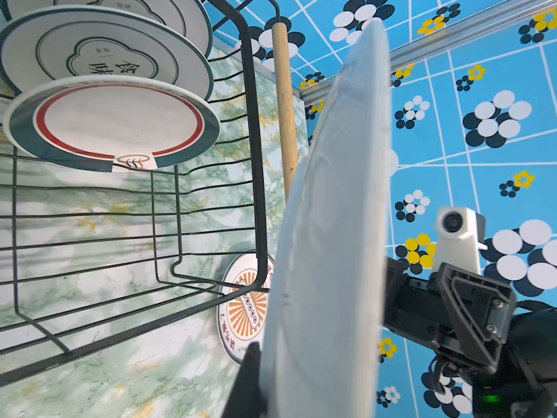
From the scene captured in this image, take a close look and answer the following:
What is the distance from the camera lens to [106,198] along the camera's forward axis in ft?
1.09

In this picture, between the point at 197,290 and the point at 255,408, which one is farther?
the point at 197,290

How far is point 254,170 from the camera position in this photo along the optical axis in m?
0.33

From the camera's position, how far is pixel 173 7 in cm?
26.3

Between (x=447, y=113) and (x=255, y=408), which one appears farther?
(x=447, y=113)

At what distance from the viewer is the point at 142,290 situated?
0.36m

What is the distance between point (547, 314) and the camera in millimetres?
284

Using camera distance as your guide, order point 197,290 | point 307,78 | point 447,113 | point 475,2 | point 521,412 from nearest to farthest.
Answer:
point 521,412 < point 197,290 < point 475,2 < point 447,113 < point 307,78

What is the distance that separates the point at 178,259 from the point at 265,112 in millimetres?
368

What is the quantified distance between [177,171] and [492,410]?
17.70 inches

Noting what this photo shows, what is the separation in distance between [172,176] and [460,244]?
0.38 meters

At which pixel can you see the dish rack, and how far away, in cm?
(255, 136), 33.5 cm

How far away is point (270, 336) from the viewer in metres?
0.08

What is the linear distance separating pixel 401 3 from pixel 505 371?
0.58 meters

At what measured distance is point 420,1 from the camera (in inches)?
20.96

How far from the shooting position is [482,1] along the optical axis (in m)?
0.54

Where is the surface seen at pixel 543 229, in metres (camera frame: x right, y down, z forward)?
(0.515, 0.037, 0.554)

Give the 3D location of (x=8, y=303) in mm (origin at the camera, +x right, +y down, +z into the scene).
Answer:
(-247, 80, 256)
